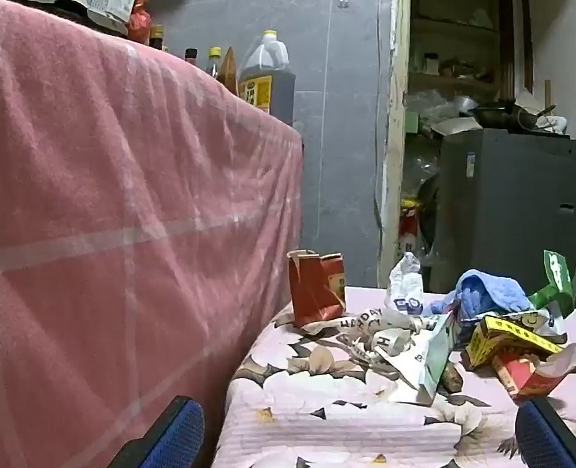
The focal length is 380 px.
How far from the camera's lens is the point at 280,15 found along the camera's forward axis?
2.937ft

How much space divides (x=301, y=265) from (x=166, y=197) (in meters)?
0.171

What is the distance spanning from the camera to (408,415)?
0.240m

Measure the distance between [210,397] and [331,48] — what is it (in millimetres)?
866

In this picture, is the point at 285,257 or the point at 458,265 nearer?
the point at 285,257

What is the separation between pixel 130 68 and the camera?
0.192m

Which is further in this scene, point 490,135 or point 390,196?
point 490,135

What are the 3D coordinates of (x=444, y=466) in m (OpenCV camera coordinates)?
(0.104, 0.159, 0.210)

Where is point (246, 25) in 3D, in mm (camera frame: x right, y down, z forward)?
(-132, -562, 913)

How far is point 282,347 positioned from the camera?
36.3 cm

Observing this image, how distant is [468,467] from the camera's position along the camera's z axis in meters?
0.200

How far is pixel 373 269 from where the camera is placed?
3.181 ft

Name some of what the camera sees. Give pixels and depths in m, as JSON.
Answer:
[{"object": "green wrapper", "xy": [556, 280], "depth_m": 0.312}, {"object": "torn red carton", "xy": [531, 373], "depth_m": 0.239}, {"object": "blue cloth", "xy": [491, 293], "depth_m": 0.374}, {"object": "pink-covered counter", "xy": [44, 221], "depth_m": 0.138}, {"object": "upright red box", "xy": [315, 288], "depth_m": 0.385}, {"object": "yellow box", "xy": [509, 337], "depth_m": 0.283}]

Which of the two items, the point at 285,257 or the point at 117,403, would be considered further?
the point at 285,257

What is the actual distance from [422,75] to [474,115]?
64.3 cm

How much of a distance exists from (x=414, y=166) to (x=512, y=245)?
91.4 cm

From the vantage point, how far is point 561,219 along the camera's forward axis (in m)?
1.196

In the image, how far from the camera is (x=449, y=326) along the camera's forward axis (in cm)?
29.7
